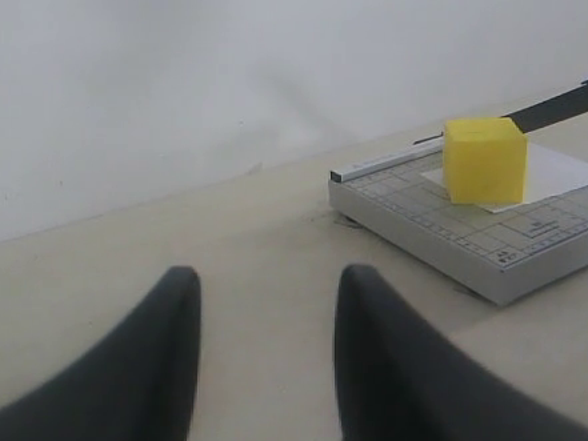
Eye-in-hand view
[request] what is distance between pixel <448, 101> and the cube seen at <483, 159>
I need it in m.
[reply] Approx. 0.34 m.
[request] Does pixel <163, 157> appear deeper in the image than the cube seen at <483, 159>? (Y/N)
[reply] Y.
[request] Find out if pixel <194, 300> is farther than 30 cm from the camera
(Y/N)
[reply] N.
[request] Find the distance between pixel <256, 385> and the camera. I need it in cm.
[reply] Approx. 45 cm.
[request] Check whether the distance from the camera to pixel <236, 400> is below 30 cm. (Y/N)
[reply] N.
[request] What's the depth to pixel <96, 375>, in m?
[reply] Approx. 0.08 m.
